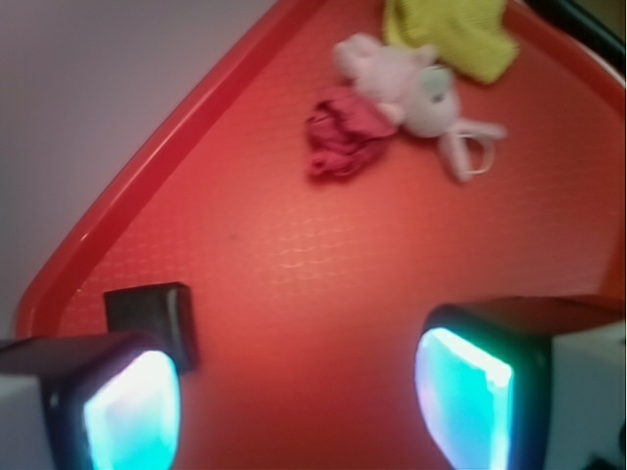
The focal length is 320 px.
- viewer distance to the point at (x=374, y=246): 19cm
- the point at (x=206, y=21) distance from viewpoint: 20cm
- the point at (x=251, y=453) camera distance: 17cm
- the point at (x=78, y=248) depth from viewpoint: 18cm
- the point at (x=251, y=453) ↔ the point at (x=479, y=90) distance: 26cm
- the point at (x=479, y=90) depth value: 21cm
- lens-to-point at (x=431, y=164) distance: 20cm
